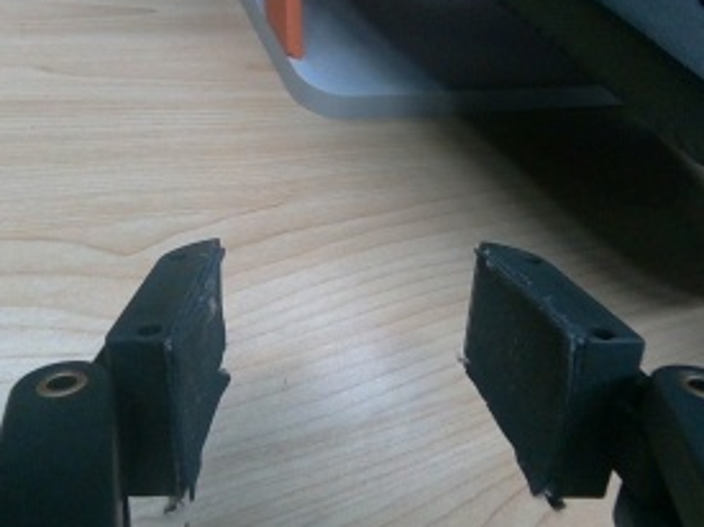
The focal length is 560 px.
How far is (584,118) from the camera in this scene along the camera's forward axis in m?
0.306

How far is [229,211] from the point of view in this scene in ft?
0.647

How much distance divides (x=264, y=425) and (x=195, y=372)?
7.1 cm

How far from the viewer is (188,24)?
278 millimetres

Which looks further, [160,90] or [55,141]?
[160,90]

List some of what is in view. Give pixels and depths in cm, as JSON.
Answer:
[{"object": "orange leg", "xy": [285, 6], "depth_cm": 24.7}]

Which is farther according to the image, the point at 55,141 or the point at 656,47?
the point at 55,141

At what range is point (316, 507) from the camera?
0.138m

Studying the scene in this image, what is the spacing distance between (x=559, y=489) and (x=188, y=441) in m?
0.054

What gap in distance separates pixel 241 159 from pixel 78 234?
0.071 metres

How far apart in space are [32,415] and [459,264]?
0.549ft

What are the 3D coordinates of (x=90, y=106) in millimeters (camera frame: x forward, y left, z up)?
(218, 107, 64)

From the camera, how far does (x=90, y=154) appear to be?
199 millimetres

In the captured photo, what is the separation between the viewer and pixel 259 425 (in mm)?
148

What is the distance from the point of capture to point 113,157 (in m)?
0.201

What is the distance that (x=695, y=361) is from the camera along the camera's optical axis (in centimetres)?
20.5

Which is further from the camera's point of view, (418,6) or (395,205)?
(418,6)

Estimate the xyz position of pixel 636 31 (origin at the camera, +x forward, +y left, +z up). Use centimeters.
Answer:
(16.2, -7.8, 6.4)
